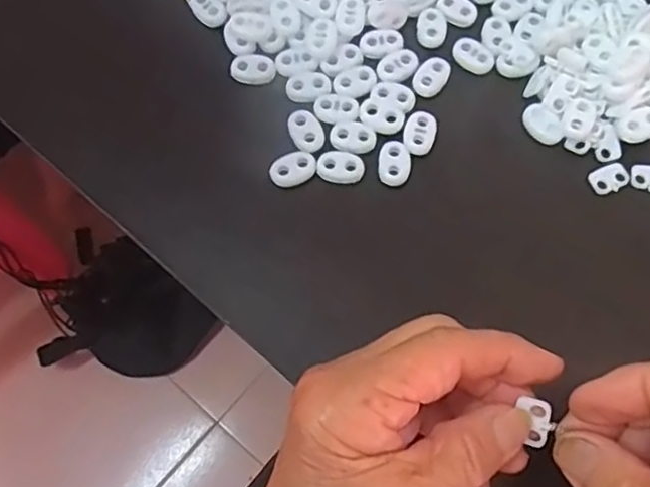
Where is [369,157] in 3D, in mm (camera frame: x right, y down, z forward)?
(22, -42, 310)

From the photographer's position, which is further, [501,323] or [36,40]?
[36,40]

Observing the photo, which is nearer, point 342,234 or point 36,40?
point 342,234

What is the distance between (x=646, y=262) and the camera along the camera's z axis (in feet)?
0.989

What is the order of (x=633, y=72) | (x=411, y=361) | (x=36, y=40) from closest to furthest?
1. (x=411, y=361)
2. (x=633, y=72)
3. (x=36, y=40)

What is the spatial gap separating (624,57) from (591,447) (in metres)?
0.195

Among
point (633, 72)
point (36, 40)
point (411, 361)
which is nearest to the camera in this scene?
point (411, 361)

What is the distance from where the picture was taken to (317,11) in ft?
1.080

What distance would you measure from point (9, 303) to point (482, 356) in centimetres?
103.1

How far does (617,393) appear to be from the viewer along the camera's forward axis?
0.643ft

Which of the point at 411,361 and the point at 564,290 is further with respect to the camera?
the point at 564,290

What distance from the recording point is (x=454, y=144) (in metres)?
0.312

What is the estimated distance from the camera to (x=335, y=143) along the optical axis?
1.022ft

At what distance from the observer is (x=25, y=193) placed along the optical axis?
0.969 metres

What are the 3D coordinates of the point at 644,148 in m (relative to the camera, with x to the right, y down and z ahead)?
(0.157, -0.047, 0.308)

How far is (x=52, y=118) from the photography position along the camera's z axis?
2.454 feet

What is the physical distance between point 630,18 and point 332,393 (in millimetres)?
256

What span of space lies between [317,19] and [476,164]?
0.109 metres

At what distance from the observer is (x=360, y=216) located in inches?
12.20

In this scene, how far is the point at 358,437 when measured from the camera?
18.7 centimetres

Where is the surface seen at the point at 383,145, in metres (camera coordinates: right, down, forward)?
(0.029, -0.048, 0.311)

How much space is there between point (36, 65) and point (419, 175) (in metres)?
0.544

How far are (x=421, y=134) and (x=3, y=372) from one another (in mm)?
1033
